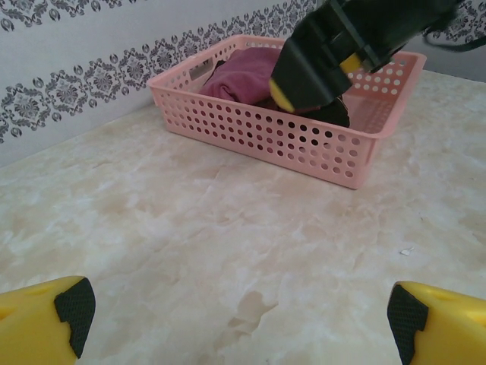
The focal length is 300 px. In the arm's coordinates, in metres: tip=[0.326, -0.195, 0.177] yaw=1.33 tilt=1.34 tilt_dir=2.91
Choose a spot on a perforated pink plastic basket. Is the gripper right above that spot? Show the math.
Perforated pink plastic basket: at (304, 144)
Where the gripper would land: below the picture
Offset right in the picture ≈ 0.068 m
Offset up in the picture ≈ 0.250 m
Picture right, in the arm's axes = (cos(yaw), sin(yaw)) = (cos(1.33), sin(1.33)) = (0.238, 0.971)
Picture up, in the arm's axes = (-sin(yaw), cos(yaw)) = (-0.971, 0.238)
Move = offset right · picture right + offset up · picture up = 0.068 · (0.238, 0.971) + 0.250 · (-0.971, 0.238) = (-0.227, 0.126) m
New position = tip + move = (0.326, -0.195) + (-0.227, 0.126) = (0.099, -0.069) m
Length of the move = √((-0.227)² + 0.126²) = 0.260 m
Lined up (within 0.02 m)? 0.260 ≥ 0.02, so no
